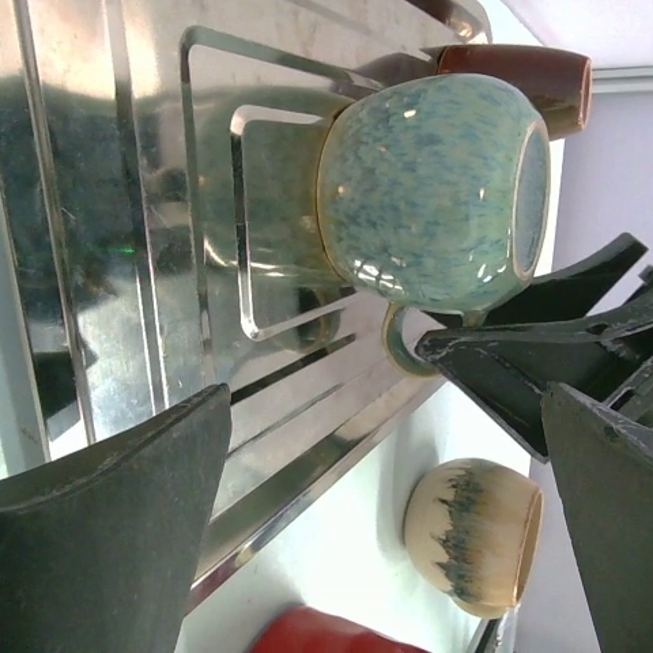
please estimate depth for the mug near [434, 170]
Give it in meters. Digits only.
0.203

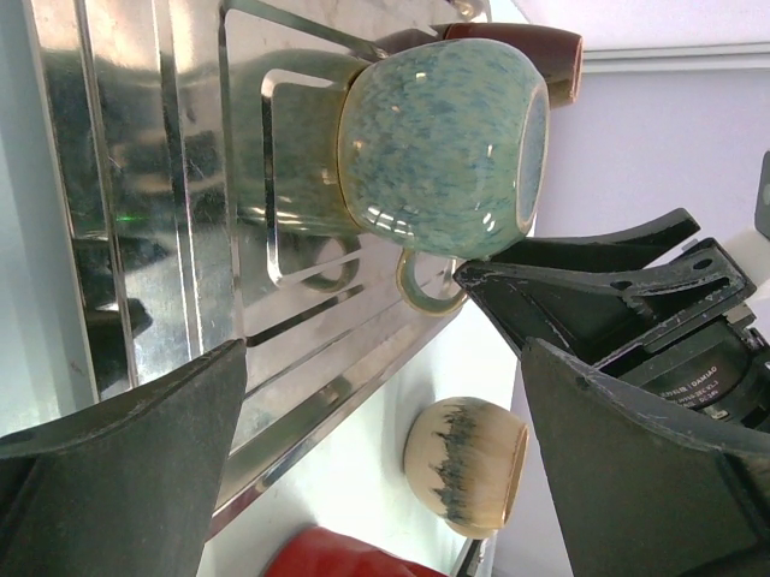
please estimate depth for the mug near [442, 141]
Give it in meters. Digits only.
0.198

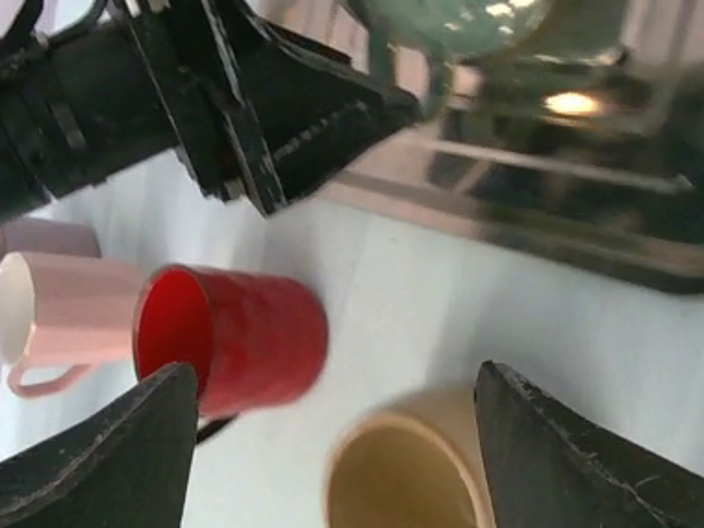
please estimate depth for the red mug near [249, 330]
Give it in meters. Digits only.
0.399

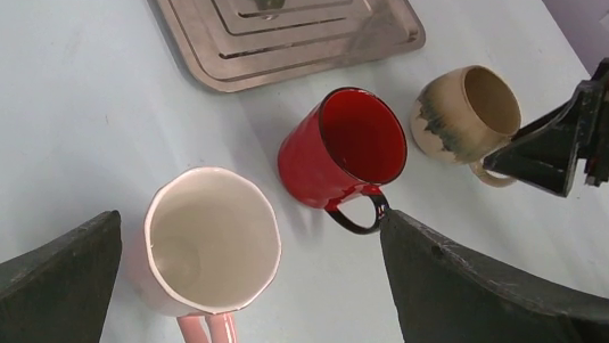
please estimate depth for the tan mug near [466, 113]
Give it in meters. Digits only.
0.439

